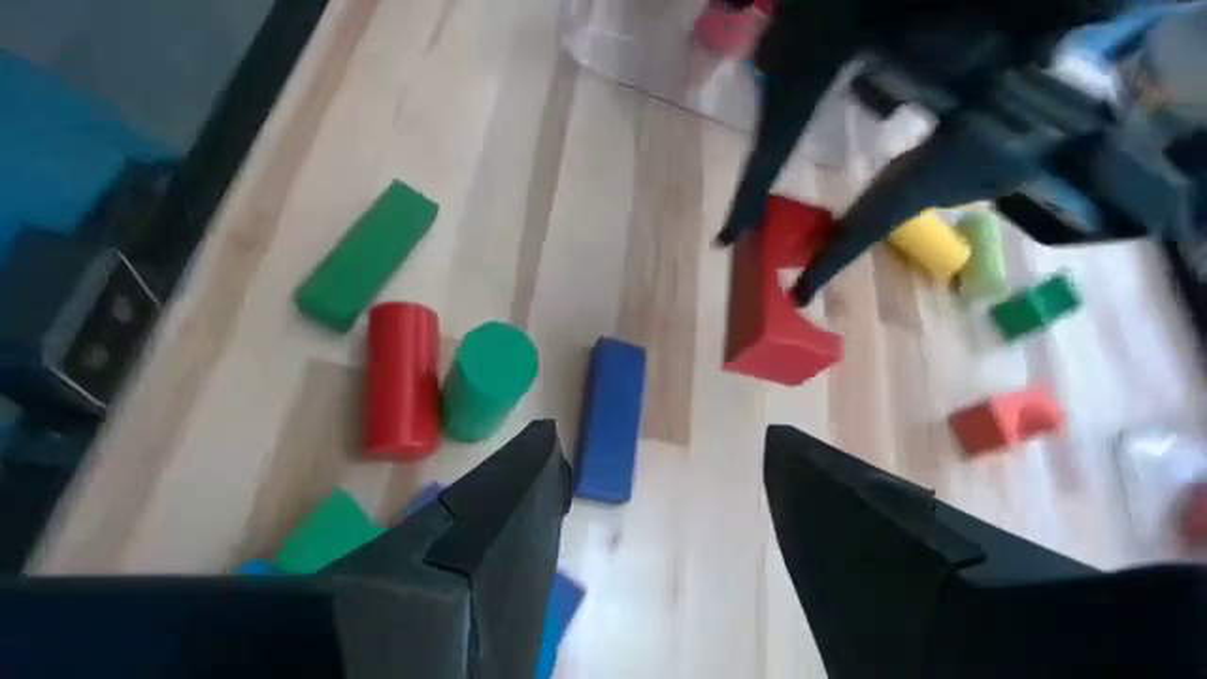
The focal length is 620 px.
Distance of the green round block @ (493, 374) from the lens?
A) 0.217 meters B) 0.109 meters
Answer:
A)
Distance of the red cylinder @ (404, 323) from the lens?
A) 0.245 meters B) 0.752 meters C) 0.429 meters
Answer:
A)
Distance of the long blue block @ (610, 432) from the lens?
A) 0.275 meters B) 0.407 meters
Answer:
A)
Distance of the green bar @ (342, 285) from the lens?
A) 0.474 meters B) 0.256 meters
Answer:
B)
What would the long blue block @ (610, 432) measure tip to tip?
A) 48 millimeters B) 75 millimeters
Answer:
B)
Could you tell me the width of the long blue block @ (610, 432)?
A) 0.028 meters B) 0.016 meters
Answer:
A)
